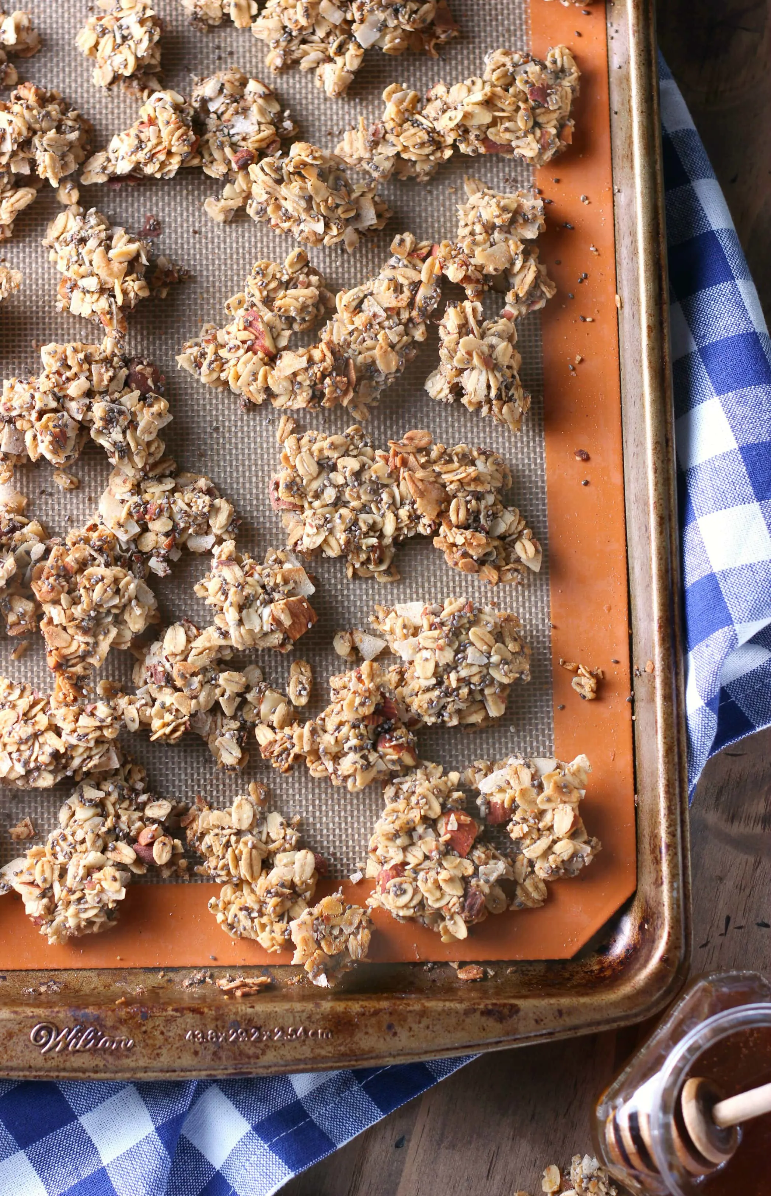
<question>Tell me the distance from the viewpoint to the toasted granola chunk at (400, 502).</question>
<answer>19.4 inches.</answer>
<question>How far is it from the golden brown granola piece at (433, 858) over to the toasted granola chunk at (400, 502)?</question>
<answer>4.4 inches.</answer>
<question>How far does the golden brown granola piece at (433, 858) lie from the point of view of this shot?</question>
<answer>19.0 inches.</answer>
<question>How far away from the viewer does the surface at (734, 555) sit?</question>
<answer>19.2 inches.</answer>
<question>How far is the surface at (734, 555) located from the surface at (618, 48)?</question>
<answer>6.7 inches.</answer>
